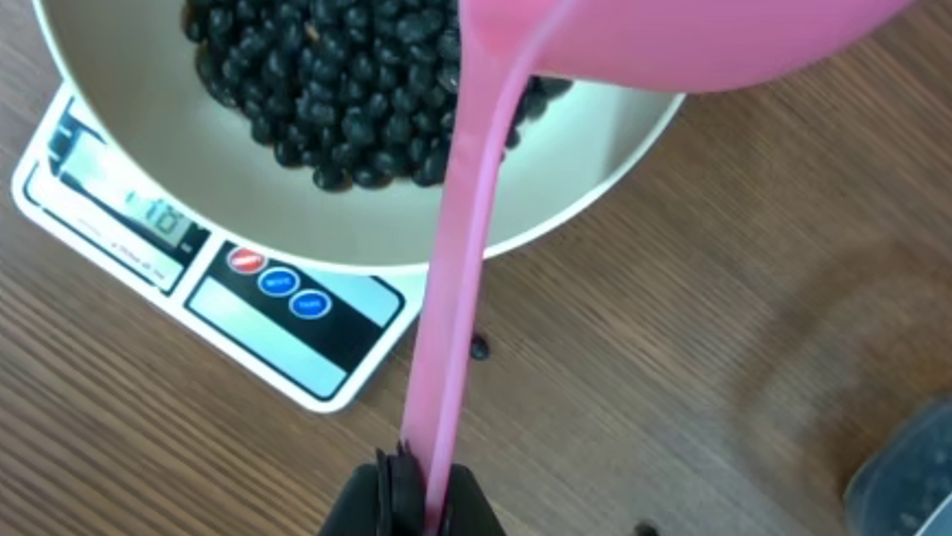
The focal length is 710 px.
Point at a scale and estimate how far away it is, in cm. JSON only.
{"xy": [307, 324], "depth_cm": 26.8}
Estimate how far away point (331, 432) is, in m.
0.30
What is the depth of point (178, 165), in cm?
18.7
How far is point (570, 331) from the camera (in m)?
0.29
